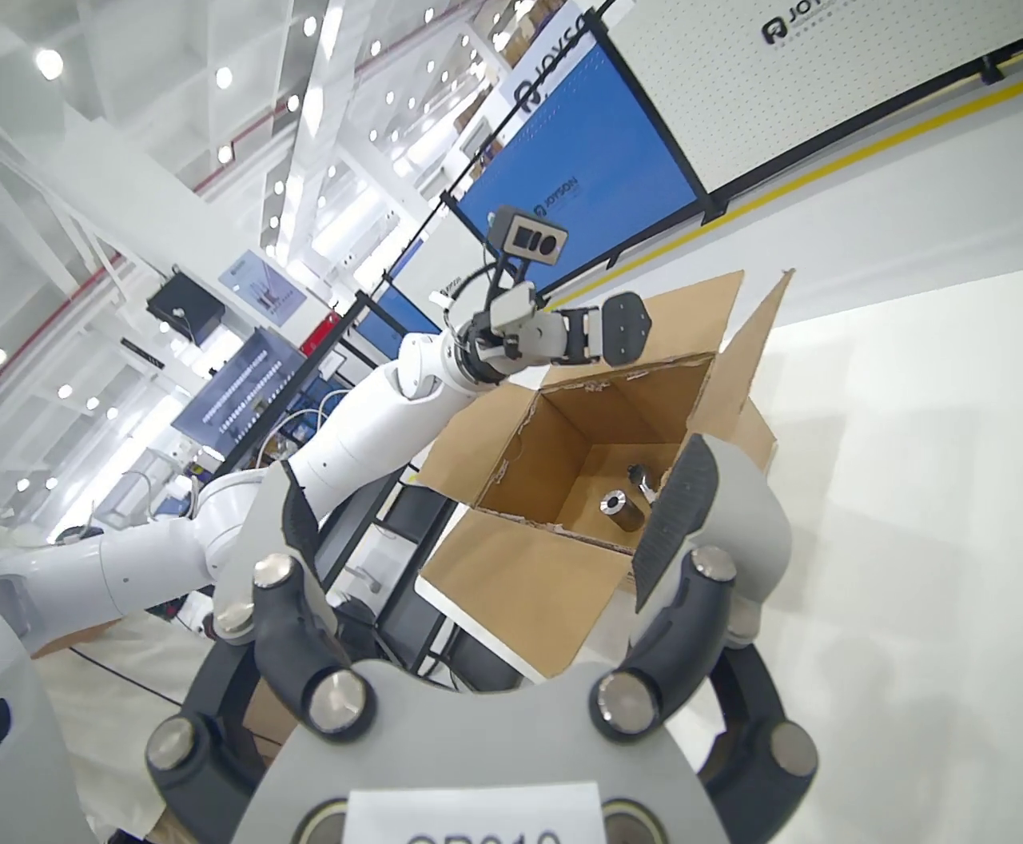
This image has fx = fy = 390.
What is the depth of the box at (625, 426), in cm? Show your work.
Actual span ≈ 43.6 cm
Edge pixels: (452, 600), (726, 326)
Span in the image = √((726 − 452)² + (600 − 326)²) = 387 px
Distance from the camera = focal length × actual span / span in the image = 390 × 43.6 / 387 = 43.9 cm
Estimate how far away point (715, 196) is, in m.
2.03
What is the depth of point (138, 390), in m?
4.35
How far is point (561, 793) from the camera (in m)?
0.05
